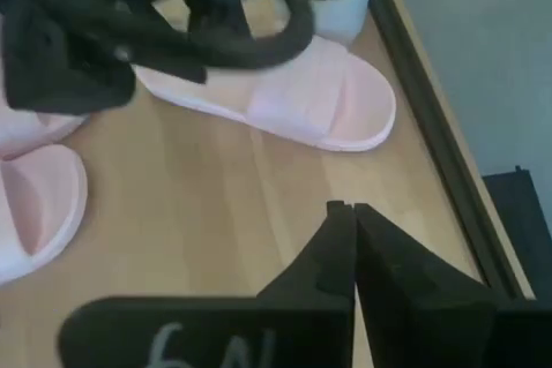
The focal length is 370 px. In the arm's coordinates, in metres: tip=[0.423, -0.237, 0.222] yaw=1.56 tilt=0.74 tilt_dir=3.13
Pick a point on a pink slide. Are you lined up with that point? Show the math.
Pink slide: pixel (15, 200)
Going straight down, the gripper lands at: (321, 283)
Gap right in the image ≈ -0.261 m
Gap up in the image ≈ 0.062 m
Image right, in the arm's axes = (cos(yaw), sin(yaw)) = (cos(1.56), sin(1.56)) = (0.011, 1.000)
Image up, in the arm's axes = (-sin(yaw), cos(yaw)) = (-1.000, 0.011)
Move = gap right × image right + gap up × image up = -0.261 × (0.011, 1.000) + 0.062 × (-1.000, 0.011) = (-0.065, -0.260) m
Goal = tip + move = (0.423, -0.237) + (-0.065, -0.260) = (0.358, -0.497) m
Distance to move = √((-0.065)² + (-0.260)²) = 0.268 m
Lined up (within 0.02 m)? 0.268 ≥ 0.02, so no
